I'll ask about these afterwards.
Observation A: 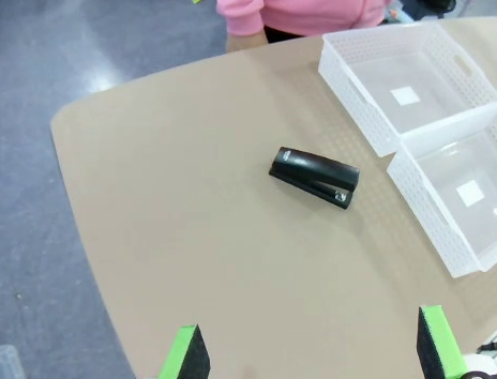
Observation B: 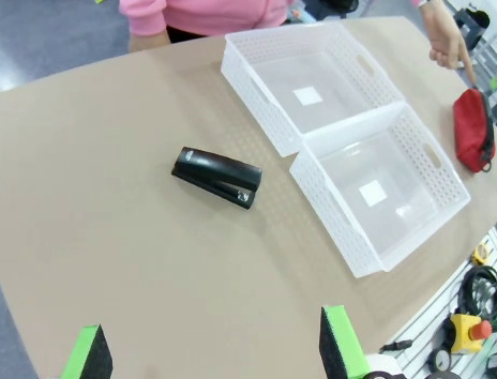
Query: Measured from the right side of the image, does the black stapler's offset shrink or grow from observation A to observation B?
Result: grow
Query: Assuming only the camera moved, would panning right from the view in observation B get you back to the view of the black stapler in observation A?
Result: no
